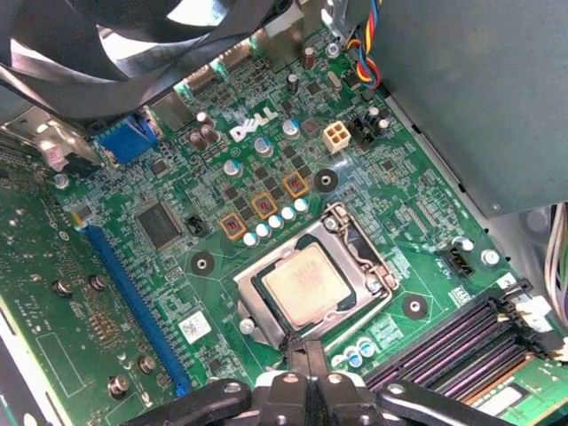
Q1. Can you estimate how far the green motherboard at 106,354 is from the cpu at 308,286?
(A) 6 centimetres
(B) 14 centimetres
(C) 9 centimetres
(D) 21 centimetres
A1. C

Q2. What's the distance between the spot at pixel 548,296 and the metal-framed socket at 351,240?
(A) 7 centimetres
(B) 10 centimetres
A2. B

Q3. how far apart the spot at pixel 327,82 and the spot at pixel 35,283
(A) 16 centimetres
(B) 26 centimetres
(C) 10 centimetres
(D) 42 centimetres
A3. A

